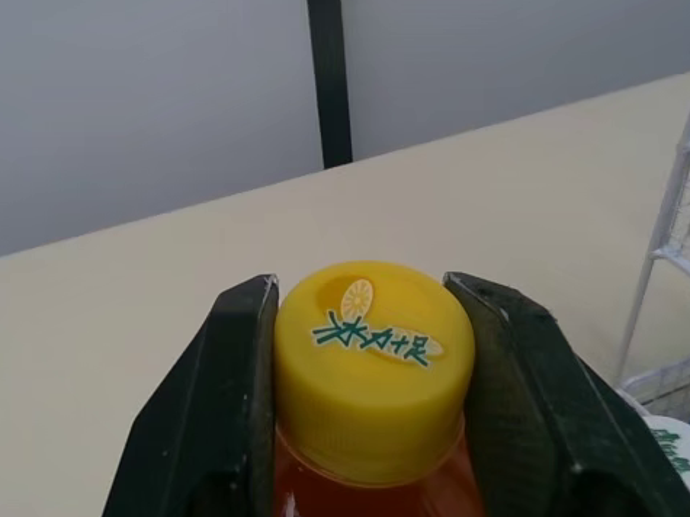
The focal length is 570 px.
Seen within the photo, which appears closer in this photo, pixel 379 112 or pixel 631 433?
pixel 631 433

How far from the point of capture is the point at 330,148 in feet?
2.51

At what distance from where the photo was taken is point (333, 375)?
7.7cm

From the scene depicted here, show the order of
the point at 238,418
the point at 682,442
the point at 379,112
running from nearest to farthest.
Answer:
the point at 238,418, the point at 682,442, the point at 379,112

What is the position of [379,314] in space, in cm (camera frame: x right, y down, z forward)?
(0.5, 0.8, 8.4)

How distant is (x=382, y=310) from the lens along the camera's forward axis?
85mm

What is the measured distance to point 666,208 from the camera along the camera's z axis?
9.28 inches

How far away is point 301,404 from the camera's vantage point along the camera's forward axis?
78 mm

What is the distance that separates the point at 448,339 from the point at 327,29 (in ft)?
2.13

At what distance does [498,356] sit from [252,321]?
32 millimetres

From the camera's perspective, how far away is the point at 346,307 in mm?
85

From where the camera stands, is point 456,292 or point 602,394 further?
point 456,292

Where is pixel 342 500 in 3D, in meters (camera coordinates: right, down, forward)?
(-0.001, 0.036, 0.087)

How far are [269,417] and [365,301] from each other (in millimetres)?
22

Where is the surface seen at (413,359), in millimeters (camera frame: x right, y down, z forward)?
(9, 14, 79)

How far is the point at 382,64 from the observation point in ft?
2.52

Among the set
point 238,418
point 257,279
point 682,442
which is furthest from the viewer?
point 682,442

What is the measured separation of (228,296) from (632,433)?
0.05m

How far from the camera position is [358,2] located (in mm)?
708

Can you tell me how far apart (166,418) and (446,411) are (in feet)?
0.12

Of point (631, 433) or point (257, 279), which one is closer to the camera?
point (631, 433)

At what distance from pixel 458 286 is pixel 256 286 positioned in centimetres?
3.2

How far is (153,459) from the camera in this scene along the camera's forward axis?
0.06m
